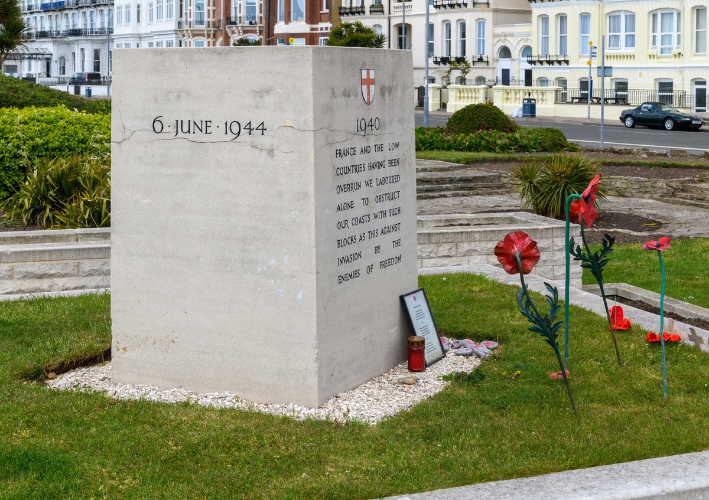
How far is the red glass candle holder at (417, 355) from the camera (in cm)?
650.0
